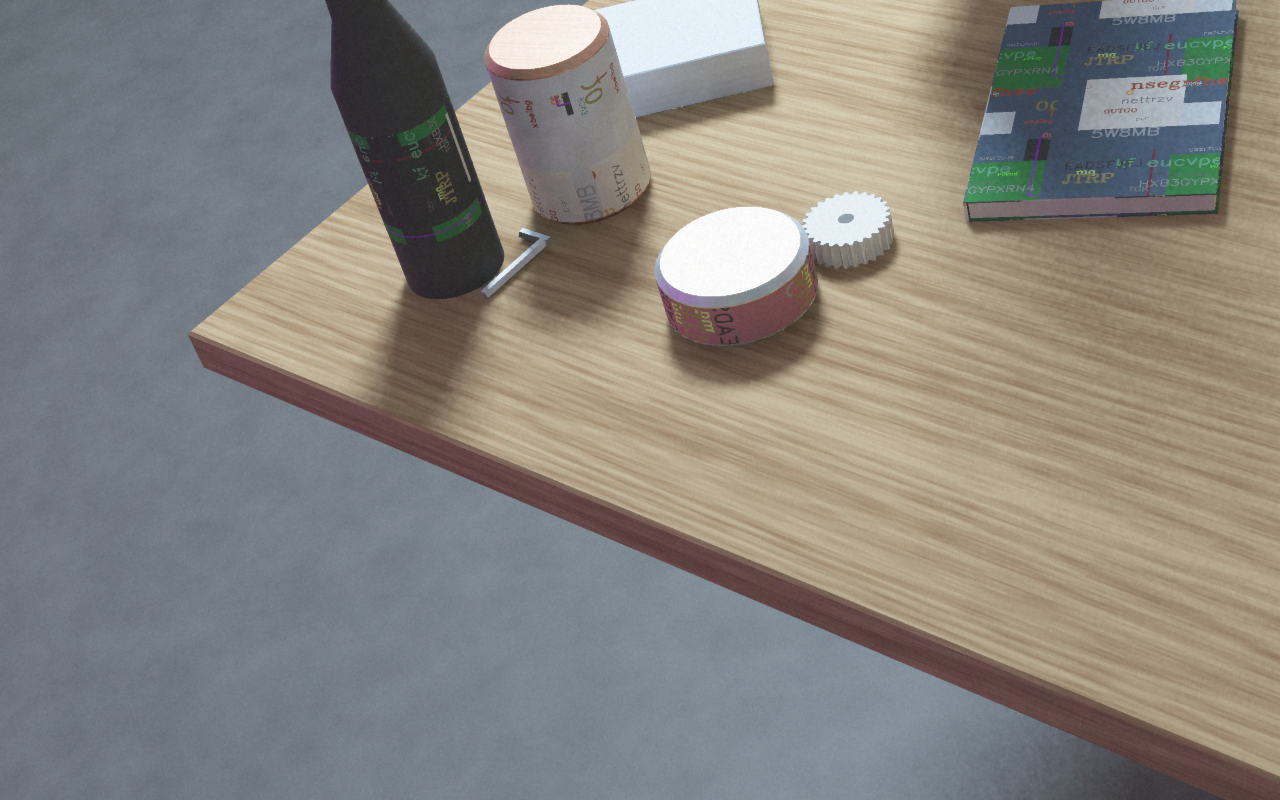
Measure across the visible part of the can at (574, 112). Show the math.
Actual size: about 7.3 cm
Opposite edges: (509, 135), (628, 95)
Apparent size = sqrt((628 - 509)^2 + (135 - 95)^2) = 126 px
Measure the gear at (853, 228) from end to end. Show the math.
Actual size: about 4.6 cm
Opposite edges: (809, 239), (891, 220)
Apparent size = sqrt((891 - 809)^2 + (239 - 220)^2) = 84 px
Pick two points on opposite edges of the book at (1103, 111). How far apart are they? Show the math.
Actual size: about 13.5 cm
Opposite edges: (985, 111), (1228, 111)
Apparent size = 1228 - 985 = 243 px
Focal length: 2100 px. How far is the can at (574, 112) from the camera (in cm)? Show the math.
Distance from the camera = focal length * actual size / apparent size = 2100 * 7.3 / 126 = 121.7 cm
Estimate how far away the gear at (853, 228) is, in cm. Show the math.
Distance from the camera = focal length * actual size / apparent size = 2100 * 4.6 / 84 = 115.0 cm
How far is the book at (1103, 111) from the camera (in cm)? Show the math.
Distance from the camera = focal length * actual size / apparent size = 2100 * 13.5 / 243 = 116.7 cm
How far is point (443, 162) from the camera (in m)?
1.17
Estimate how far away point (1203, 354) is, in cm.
103.0
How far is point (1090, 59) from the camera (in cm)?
121.9
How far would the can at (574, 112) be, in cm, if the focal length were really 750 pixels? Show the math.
Distance from the camera = focal length * actual size / apparent size = 750 * 7.3 / 126 = 43.5 cm
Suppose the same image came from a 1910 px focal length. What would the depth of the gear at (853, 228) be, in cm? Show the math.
Distance from the camera = focal length * actual size / apparent size = 1910 * 4.6 / 84 = 104.6 cm
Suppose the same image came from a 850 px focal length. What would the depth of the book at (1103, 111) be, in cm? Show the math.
Distance from the camera = focal length * actual size / apparent size = 850 * 13.5 / 243 = 47.2 cm
